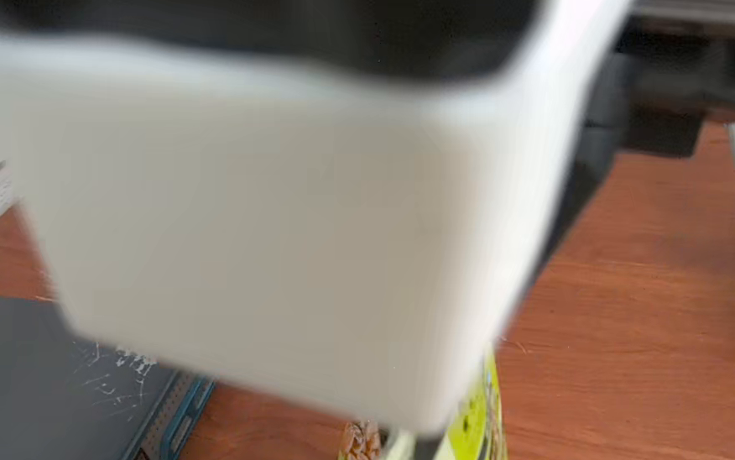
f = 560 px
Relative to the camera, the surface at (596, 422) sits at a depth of 34.2 centimeters.
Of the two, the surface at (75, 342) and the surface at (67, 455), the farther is the surface at (75, 342).
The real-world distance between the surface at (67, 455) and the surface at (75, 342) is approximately 9.0 centimeters.
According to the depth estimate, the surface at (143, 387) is 33.7 centimeters from the camera.
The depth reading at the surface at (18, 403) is 33.7 centimeters.
